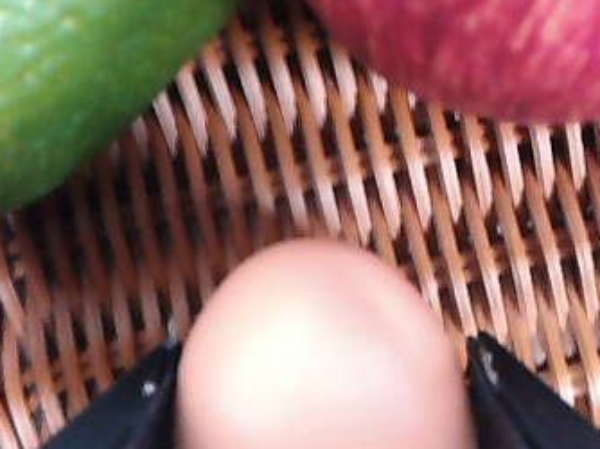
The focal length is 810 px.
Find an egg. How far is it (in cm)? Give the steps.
Location: (327, 446)
Edges: (176, 420), (471, 420)
Span in the image = 471 − 176 = 295 px
True span ≈ 4.0 cm
Distance from the camera = focal length × true span ÷ span in the image = 810 × 4.0 ÷ 295 = 11.0 cm
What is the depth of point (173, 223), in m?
0.140
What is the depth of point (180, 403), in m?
0.111
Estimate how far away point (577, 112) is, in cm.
8.9
